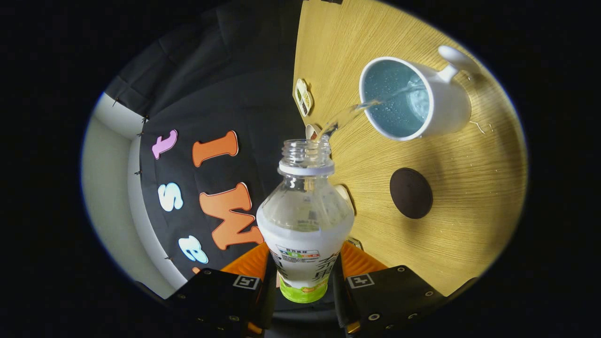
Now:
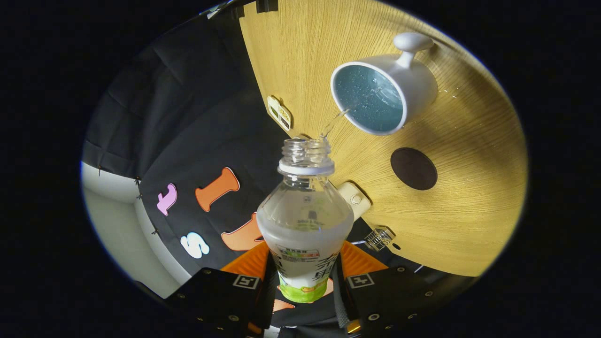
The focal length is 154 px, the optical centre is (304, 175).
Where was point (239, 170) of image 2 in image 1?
[243, 137]
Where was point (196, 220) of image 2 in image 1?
[182, 172]
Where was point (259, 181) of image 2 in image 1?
[258, 154]
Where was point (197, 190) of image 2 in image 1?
[196, 144]
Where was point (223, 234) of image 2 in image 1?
[202, 195]
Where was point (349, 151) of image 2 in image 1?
[354, 154]
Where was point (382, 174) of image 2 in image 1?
[377, 189]
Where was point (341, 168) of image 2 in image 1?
[340, 169]
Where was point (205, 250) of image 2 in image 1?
[178, 205]
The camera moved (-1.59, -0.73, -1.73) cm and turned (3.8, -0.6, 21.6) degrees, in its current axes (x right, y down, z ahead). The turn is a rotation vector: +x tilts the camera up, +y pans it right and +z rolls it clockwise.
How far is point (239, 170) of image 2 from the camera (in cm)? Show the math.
Same point in image 1: (243, 137)
Lens distortion: too large to triangulate
Depth by eye ≈ 81.0 cm
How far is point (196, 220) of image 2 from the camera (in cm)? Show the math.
Same point in image 1: (182, 172)
Lens distortion: too large to triangulate
Depth by eye ≈ 76.2 cm
